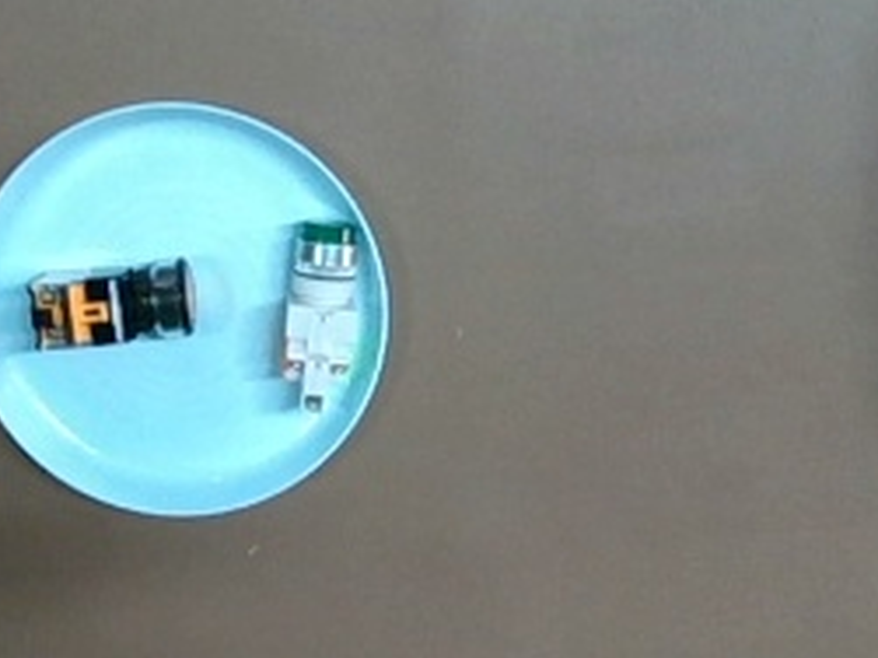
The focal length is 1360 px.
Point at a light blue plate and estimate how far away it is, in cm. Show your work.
Position in the image: (183, 428)
Edge pixels: (26, 159), (323, 456)
Span in pixels = √((323 - 26)² + (456 - 159)²) = 420 px
Physical span ≈ 18.4 cm
Depth = focal length × physical span / span in pixels = 1360 × 18.4 / 420 = 59.6 cm
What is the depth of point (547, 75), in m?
0.589
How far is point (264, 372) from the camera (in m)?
0.613
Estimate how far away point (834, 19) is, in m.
0.585
